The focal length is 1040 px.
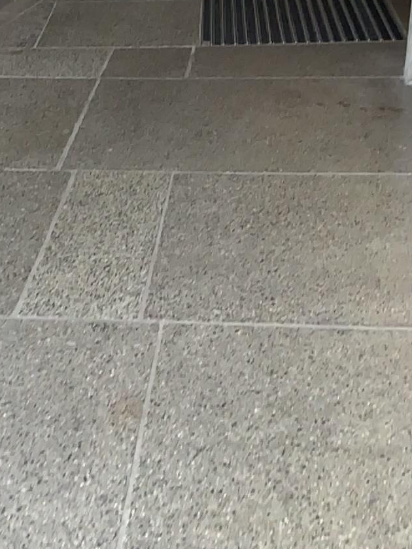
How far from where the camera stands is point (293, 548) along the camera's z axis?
4.66 feet

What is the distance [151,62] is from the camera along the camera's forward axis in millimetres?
3252

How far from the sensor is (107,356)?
5.99 feet

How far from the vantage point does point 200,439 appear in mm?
1625

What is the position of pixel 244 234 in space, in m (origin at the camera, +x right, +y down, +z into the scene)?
(0.08, -0.09, 2.24)

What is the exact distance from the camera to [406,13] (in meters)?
3.61

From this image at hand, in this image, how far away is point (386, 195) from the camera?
241 cm

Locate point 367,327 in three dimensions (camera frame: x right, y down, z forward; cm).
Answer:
(29, 10, 191)

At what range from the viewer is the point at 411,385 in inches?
68.6

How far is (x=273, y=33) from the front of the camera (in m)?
3.50

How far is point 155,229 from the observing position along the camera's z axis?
226cm

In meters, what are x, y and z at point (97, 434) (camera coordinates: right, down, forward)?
(-0.17, 0.25, 1.64)

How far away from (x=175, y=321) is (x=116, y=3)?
7.25 ft
